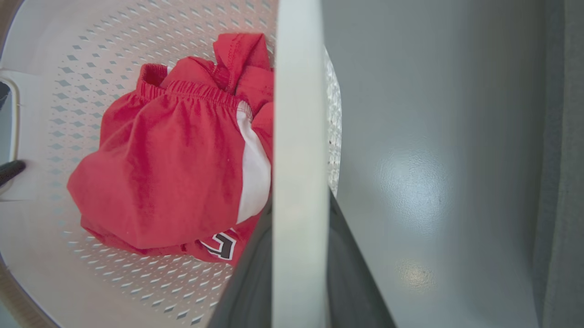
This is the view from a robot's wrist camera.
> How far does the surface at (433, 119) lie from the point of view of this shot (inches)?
7 in
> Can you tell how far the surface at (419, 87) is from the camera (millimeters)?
168 mm
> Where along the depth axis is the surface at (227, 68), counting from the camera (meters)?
0.15 m
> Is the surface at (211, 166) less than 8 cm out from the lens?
No
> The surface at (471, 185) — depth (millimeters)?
157 mm
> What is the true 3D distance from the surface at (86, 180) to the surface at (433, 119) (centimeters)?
25 cm
